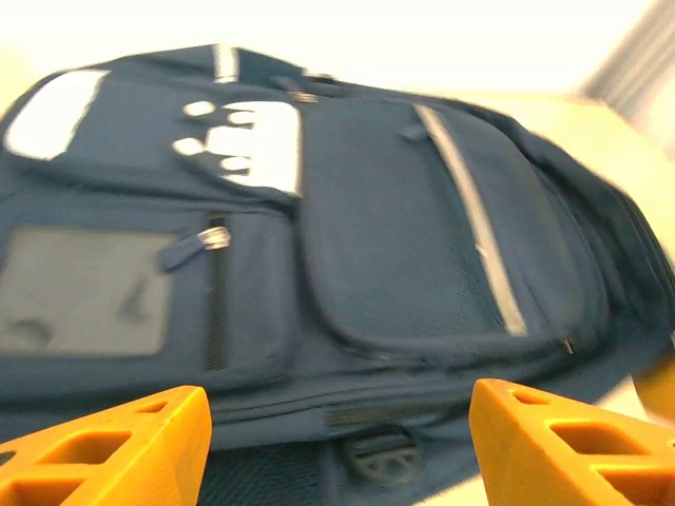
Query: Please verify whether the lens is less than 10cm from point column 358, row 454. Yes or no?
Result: No
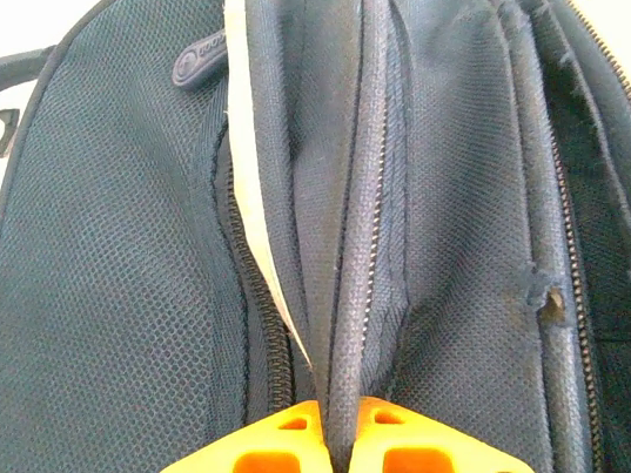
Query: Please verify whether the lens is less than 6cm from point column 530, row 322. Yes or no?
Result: No
